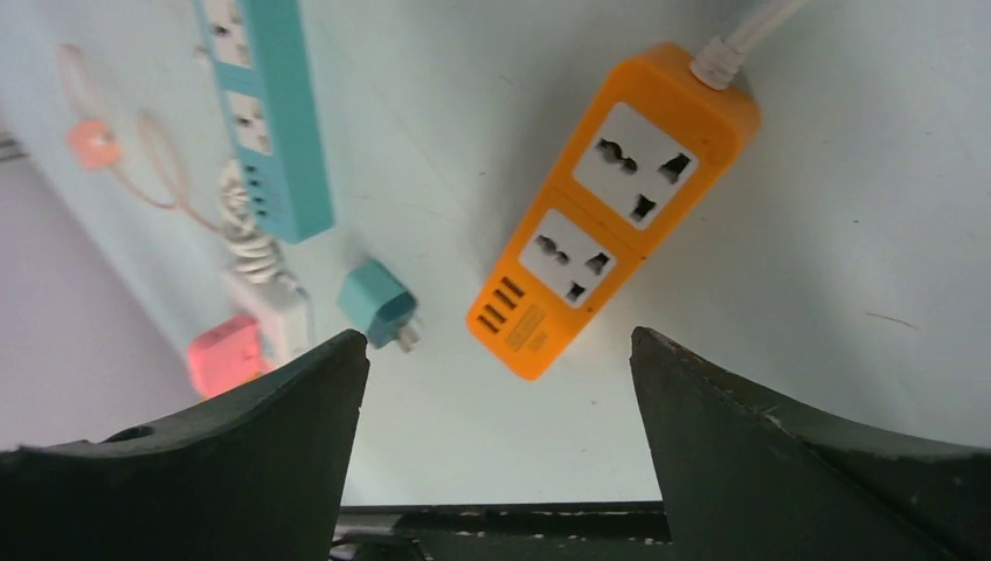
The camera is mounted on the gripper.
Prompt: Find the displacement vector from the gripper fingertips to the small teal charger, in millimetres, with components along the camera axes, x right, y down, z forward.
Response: (-77, -4, 168)

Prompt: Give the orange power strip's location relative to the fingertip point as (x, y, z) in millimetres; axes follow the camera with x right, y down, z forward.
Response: (53, -65, 10)

